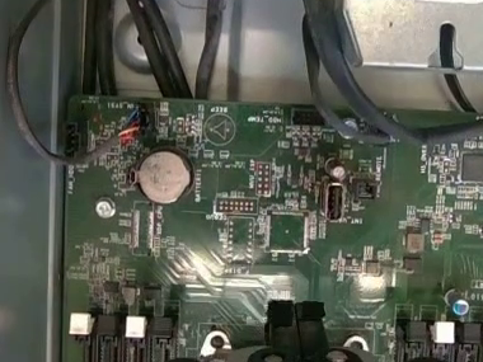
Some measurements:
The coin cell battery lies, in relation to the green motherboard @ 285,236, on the left side of it in the image.
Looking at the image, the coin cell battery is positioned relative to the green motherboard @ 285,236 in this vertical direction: up.
